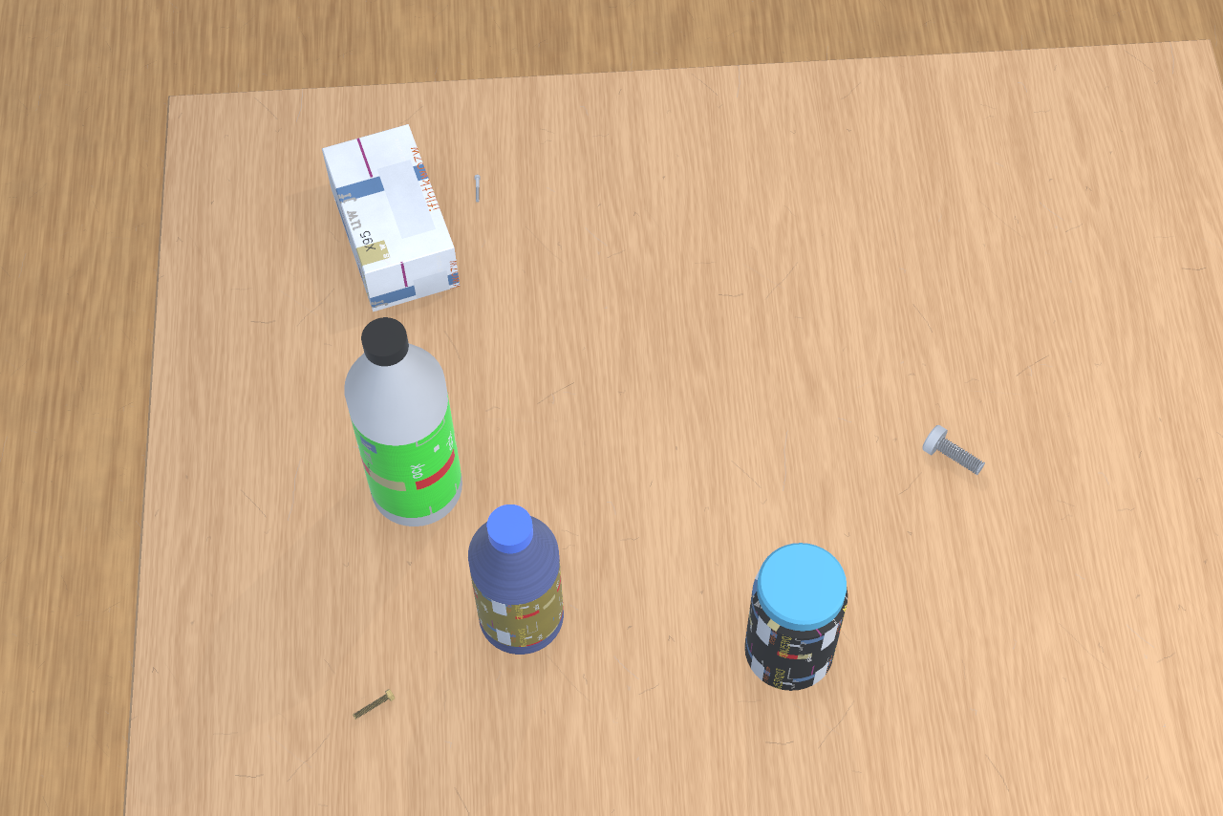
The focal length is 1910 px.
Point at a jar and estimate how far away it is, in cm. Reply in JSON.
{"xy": [795, 616], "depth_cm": 126.1}
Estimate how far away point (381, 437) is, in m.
1.309
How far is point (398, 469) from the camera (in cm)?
135.0
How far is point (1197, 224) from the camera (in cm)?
155.7
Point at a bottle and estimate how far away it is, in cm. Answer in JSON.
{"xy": [516, 581], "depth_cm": 128.3}
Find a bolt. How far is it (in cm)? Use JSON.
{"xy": [375, 703], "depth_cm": 135.9}
